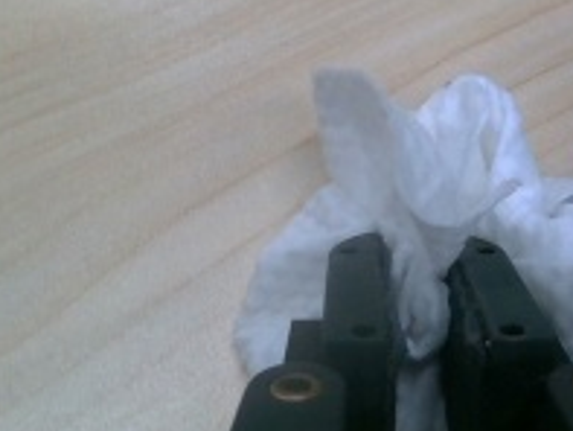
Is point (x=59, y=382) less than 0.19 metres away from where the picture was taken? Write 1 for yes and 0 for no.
1
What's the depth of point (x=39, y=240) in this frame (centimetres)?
The depth is 11.7 centimetres.
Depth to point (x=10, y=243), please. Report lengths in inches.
I'd estimate 4.6 inches.
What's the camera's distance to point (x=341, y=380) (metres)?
That's 0.069 metres.
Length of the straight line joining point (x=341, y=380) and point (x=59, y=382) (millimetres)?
Estimated: 57 millimetres.
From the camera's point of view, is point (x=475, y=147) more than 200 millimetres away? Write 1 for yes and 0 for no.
0
